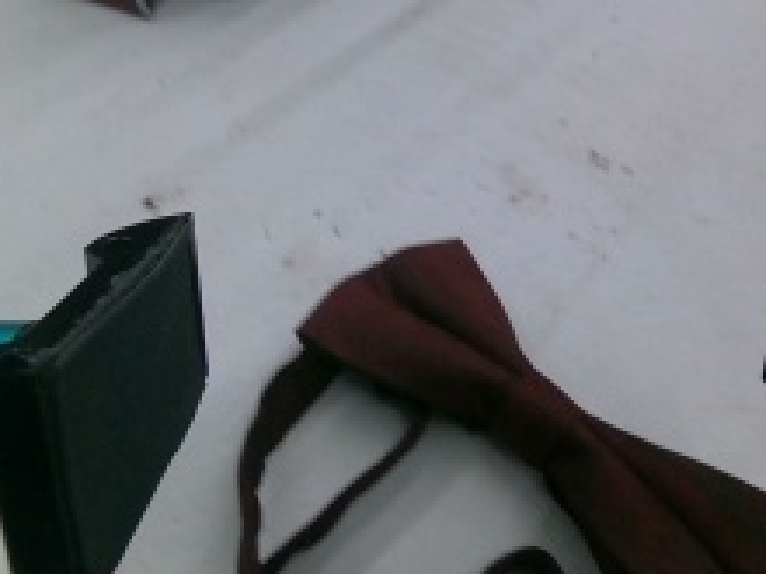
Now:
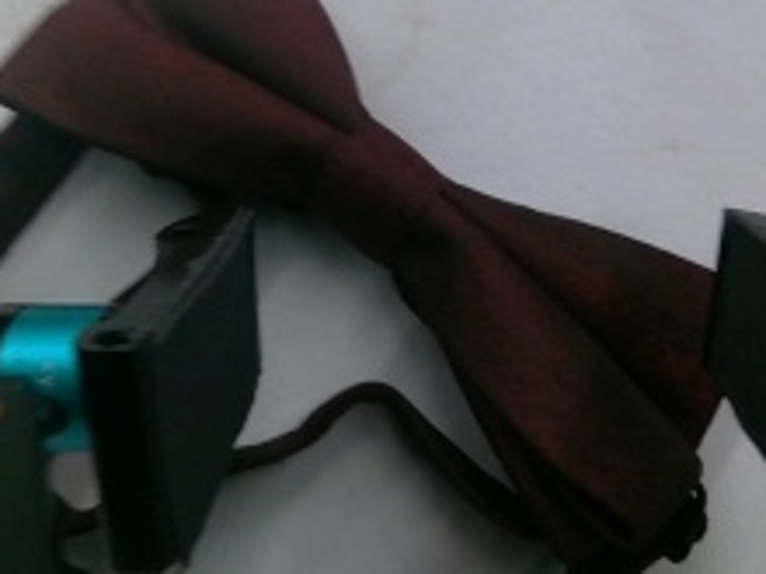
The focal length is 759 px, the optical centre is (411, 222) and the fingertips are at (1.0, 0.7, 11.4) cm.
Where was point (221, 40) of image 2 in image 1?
[439, 313]
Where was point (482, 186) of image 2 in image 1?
[607, 419]
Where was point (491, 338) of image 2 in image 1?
[620, 518]
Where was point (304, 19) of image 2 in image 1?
[485, 301]
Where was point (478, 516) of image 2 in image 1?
out of view
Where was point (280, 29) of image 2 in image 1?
[471, 307]
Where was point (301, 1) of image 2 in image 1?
[483, 290]
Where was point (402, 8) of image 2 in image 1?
[545, 299]
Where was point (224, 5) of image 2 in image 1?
[441, 292]
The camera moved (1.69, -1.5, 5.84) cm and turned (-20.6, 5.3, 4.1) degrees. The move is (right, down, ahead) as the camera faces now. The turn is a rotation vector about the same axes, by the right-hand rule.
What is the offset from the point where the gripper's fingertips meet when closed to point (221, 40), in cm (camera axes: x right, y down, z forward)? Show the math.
In image 1: (439, 313)
Lens distortion: small
Corrected for the turn = (439, 313) rotated by (20.6, -5.3, -4.1) degrees = (364, 36)
Shift in x = 364 - 221 = 143 px
Pixels from centre = 364 - 411 = -47 px
Depth = (focal length * move right - pixels from centre * move ahead) / shift = (759 * 1.69 - (-47) * 5.84) / 143 = (1282.71 - (-274.48)) / 143 = 1557.19 / 143 = 10.9 cm
Right of the camera = (x - centre x) * depth / focal length = (221 - 411) * 10.9 / 759 = -2.7 cm
Down from the camera = (y - centre y) * depth / focal length = (40 - 222) * 10.9 / 759 = -2.6 cm
From the fingertips = (right, down, depth) - fingertips = (-2.7, -2.6, 10.9) - (1.0, 0.7, 11.4) = (-3.7, -3.3, -0.5) cm
Between the fingers? no
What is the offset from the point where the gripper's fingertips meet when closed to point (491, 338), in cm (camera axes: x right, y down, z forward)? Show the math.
In image 1: (620, 518)
Lens distortion: small
Corrected for the turn = (620, 518) rotated by (20.6, -5.3, -4.1) degrees = (544, 217)
Shift in y = 217 - 338 = -121 px
Pixels from centre = 217 - 222 = -5 px
Depth = (focal length * move down - pixels from centre * move ahead) / shift = (759 * (-1.5) - (-5) * 5.84) / (-121) = (-1138.5 - (-29.2)) / (-121) = -1109.3 / (-121) = 9.2 cm
Right of the camera = (x - centre x) * depth / focal length = (491 - 411) * 9.2 / 759 = 1.0 cm
Down from the camera = (y - centre y) * depth / focal length = (338 - 222) * 9.2 / 759 = 1.4 cm
From the fingertips = (right, down, depth) - fingertips = (1.0, 1.4, 9.2) - (1.0, 0.7, 11.4) = (0.0, 0.7, -2.2) cm
Between the fingers? yes
